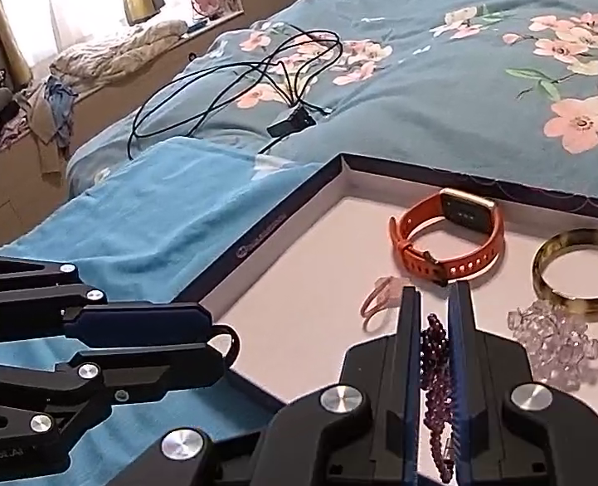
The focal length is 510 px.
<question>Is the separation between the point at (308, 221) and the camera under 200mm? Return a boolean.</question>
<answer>false</answer>
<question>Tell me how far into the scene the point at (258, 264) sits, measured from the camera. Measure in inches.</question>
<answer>Roughly 13.6in from the viewpoint.</answer>
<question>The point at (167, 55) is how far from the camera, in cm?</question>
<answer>About 221.8cm.</answer>
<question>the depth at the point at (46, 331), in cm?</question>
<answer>Somewhere near 19.8cm.</answer>
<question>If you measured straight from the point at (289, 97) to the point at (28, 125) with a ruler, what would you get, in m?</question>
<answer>Around 1.537m, point to point.</answer>
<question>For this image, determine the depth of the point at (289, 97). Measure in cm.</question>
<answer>I'd say 85.5cm.</answer>
